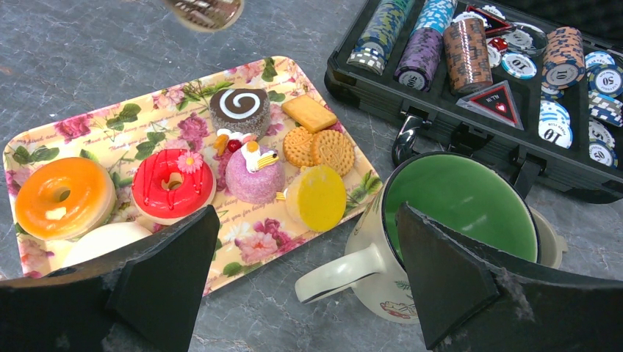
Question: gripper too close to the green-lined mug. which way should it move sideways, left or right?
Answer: Left.

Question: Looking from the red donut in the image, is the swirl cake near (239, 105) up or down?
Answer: Up.

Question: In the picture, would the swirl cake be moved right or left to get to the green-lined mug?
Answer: Right.

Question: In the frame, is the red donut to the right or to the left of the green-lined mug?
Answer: Left.

